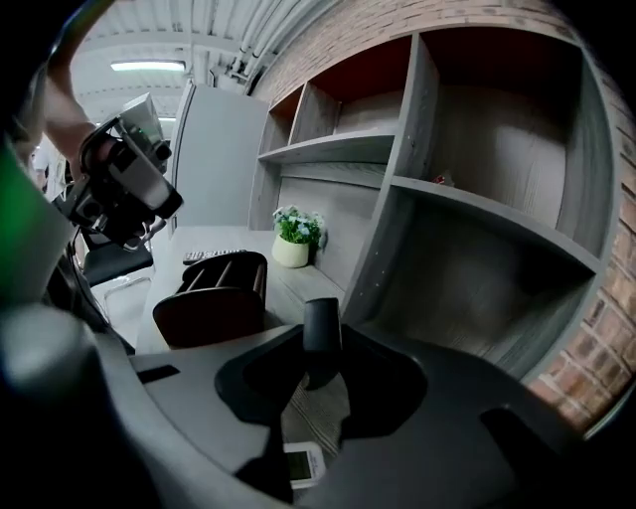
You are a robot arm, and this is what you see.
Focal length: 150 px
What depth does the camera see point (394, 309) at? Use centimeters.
Estimated at 30.0 cm.
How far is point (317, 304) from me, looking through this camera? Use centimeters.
Depth: 9.7 cm.
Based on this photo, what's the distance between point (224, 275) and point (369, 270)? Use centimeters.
I get 20.4 cm.
